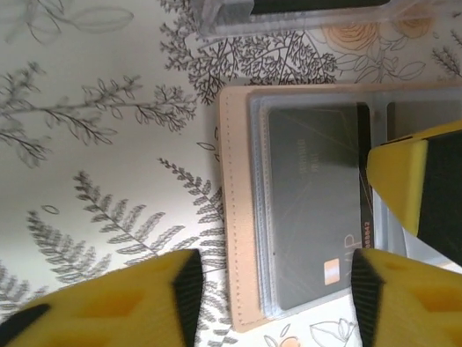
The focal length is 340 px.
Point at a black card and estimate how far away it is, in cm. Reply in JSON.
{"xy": [319, 144], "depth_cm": 15.2}
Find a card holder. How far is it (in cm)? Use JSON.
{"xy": [288, 266], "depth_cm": 14.8}
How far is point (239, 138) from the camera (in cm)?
13.8
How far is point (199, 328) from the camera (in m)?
0.14
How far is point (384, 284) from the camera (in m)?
0.07
